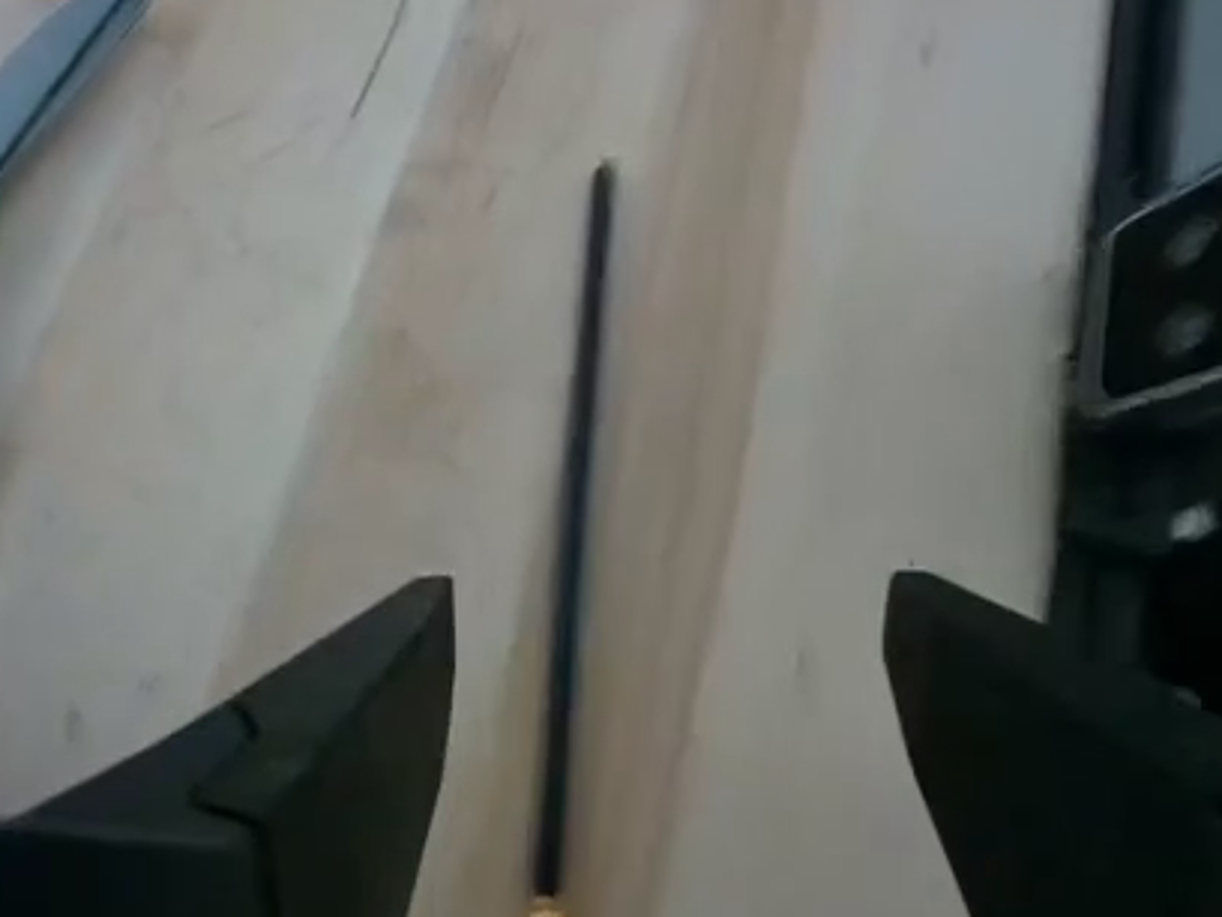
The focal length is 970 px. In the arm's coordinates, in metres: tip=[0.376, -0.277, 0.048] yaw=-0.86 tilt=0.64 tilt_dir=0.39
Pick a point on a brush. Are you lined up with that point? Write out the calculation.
Brush: pixel (576, 543)
Going straight down, the gripper lands at: (567, 642)
Offset right in the image: about 0.001 m
Offset up in the image: about 0.016 m
Image right, in the arm's axes = (cos(yaw), sin(yaw)) = (cos(-0.86), sin(-0.86)) = (0.652, -0.758)
Image up, in the arm's axes = (-sin(yaw), cos(yaw)) = (0.758, 0.652)
Move = offset right * image right + offset up * image up = 0.001 * (0.652, -0.758) + 0.016 * (0.758, 0.652) = (0.013, 0.010) m
New position = tip + move = (0.376, -0.277) + (0.013, 0.010) = (0.389, -0.267) m
Length of the move = sqrt(0.013^2 + 0.010^2) = 0.016 m
Lined up (within 0.02 m)? 0.016 < 0.02, so yes
